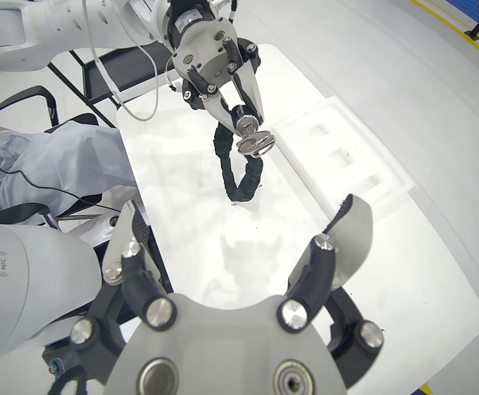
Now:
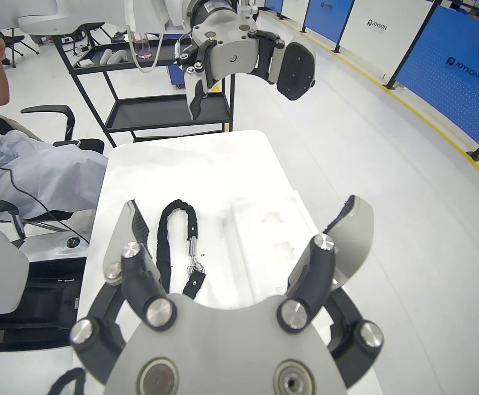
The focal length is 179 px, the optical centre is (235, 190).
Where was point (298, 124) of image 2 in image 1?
[287, 36]
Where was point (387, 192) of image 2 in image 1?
[397, 90]
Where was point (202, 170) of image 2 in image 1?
hidden
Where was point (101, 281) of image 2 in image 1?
[175, 237]
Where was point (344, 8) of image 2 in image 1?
out of view
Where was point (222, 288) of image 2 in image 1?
[291, 208]
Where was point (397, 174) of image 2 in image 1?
[403, 68]
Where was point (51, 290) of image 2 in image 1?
hidden
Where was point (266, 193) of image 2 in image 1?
[300, 109]
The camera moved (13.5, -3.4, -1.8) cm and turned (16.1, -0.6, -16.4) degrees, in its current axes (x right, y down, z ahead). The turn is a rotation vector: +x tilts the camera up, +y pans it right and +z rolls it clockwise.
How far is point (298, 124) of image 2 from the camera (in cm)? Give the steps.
In image 1: (287, 36)
Lens distortion: too large to triangulate
Depth ≈ 178.2 cm
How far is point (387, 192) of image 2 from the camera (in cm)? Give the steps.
In image 1: (397, 90)
Lens distortion: too large to triangulate
Depth ≈ 134.7 cm
